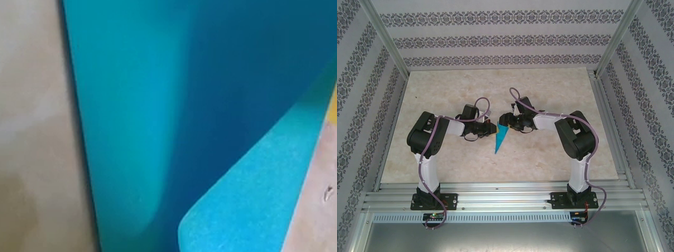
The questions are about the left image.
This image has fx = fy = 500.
Need depth of the thin teal-blue paper sheet at (163, 86) from the camera. Roughly is fine. About 89 mm from the camera.
Is distance camera to the spot at pixel (187, 115) smaller than 200 mm? Yes
Tell me which of the spot at pixel (56, 110) and the spot at pixel (312, 211) sits nearer to the lens. Pretty sure it's the spot at pixel (56, 110).
how far away is the spot at pixel (278, 129) from the camera in this shot
Roughly is fine. Estimated at 108 mm.
Quick one: depth of the spot at pixel (49, 208)? Roughly is fine. About 77 mm.
Under 42 mm from the camera, the spot at pixel (90, 176)? No
What is the direct line distance between the thin teal-blue paper sheet at (163, 86) and the spot at pixel (90, 176)? Roughly is fine. It's about 20 mm.
